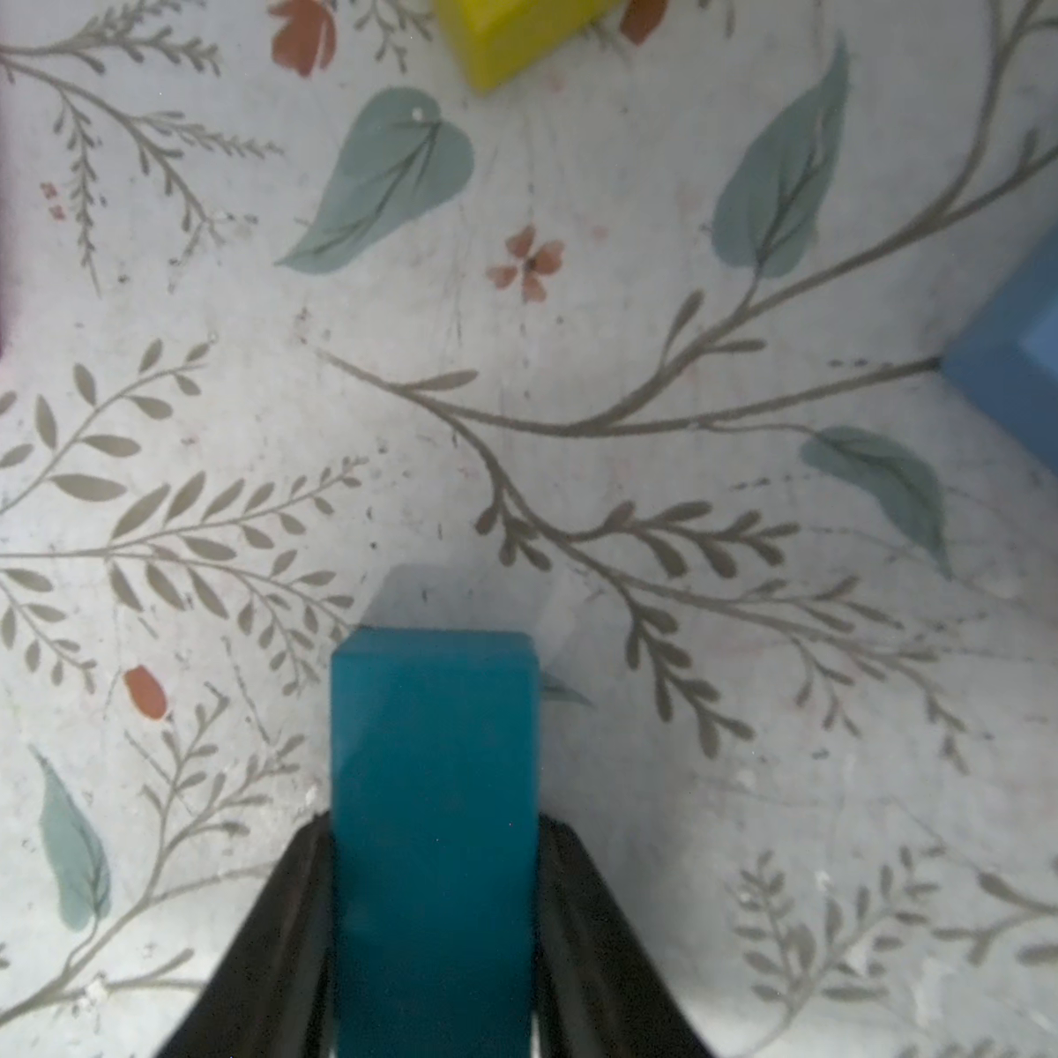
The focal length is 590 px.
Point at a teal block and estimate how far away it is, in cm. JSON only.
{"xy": [435, 696], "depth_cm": 8.2}
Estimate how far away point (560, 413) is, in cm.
9.3
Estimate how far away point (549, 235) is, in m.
0.092
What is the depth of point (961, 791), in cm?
9.0
